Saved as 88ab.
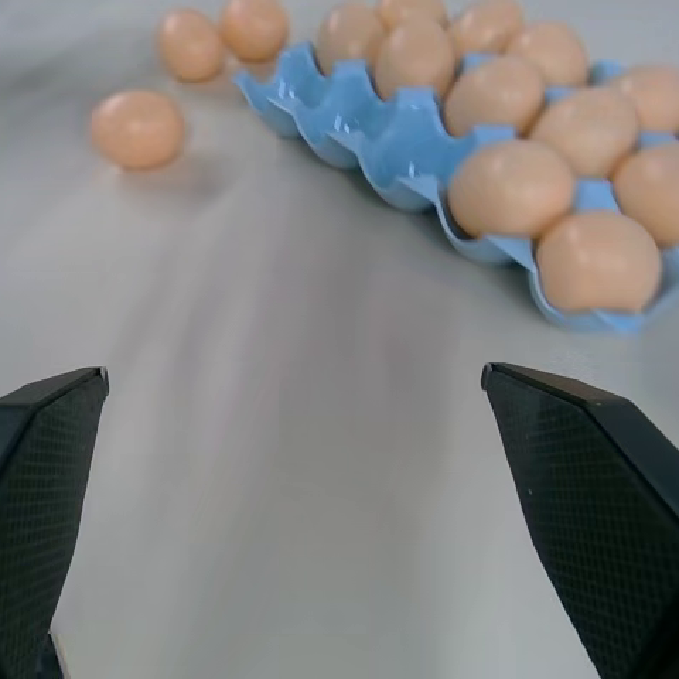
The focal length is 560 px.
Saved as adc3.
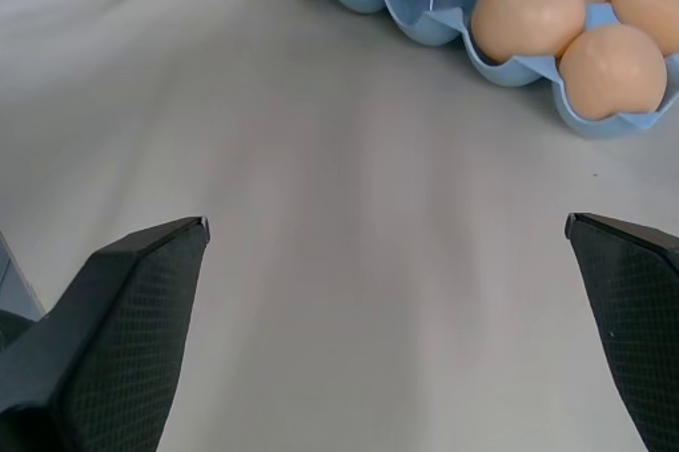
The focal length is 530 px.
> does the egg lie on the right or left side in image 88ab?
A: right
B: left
A
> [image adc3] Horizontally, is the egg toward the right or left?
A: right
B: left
A
